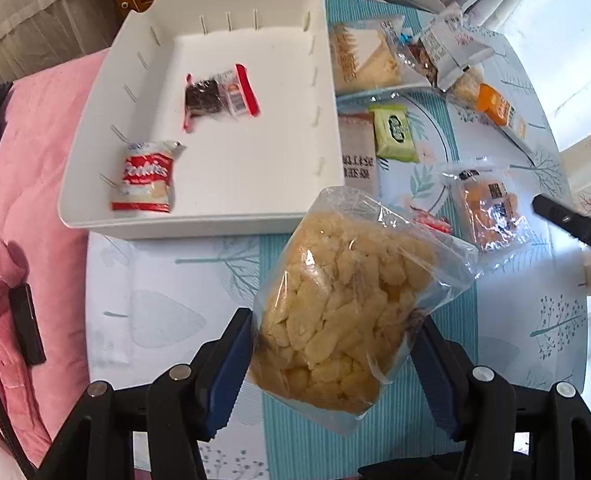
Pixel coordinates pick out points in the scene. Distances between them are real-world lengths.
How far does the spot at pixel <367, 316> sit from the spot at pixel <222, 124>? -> 28.8 centimeters
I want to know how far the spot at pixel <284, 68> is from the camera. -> 33.4 centimeters
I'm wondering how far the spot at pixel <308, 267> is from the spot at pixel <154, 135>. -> 30.0 centimeters
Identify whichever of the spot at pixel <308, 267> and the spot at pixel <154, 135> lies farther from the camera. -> the spot at pixel <154, 135>
